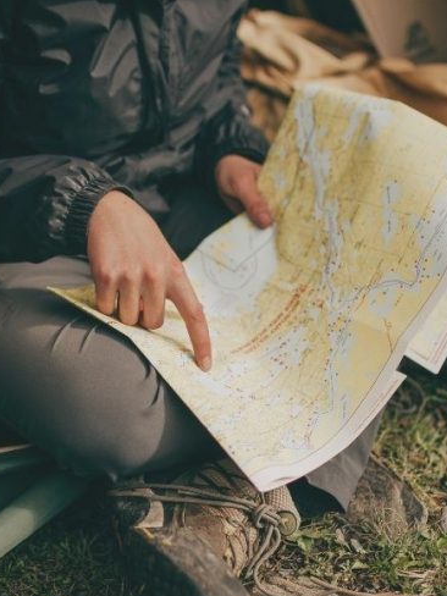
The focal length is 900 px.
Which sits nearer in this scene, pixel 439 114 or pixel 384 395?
pixel 384 395

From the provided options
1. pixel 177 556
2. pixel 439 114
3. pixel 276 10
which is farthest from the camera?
pixel 276 10

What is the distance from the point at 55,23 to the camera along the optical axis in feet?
3.89

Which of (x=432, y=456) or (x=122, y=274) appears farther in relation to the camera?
(x=432, y=456)

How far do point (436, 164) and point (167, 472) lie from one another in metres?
0.54

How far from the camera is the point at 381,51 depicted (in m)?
2.04

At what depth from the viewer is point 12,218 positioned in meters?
1.12

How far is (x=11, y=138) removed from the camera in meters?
1.28

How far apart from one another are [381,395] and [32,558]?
1.65 ft

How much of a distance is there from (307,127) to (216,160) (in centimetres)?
18

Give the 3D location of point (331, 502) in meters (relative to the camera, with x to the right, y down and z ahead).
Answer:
(0.14, 0.27, 1.22)

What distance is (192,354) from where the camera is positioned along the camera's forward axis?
3.84 ft

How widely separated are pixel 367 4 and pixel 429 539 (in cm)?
126

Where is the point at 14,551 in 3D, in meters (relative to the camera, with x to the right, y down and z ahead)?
(-0.28, 0.33, 1.19)

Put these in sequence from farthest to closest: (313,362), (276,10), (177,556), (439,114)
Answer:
(276,10) > (439,114) > (313,362) > (177,556)

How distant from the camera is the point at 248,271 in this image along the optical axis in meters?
1.32

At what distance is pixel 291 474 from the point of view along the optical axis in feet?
3.48

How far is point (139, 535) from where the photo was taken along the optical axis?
41.0 inches

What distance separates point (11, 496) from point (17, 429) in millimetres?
94

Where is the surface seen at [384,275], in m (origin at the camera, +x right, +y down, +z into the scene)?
(0.21, -0.03, 1.19)

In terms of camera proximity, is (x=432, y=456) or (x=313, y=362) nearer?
(x=313, y=362)

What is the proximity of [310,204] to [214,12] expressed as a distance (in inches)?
13.1

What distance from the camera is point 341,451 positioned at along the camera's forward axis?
117 cm
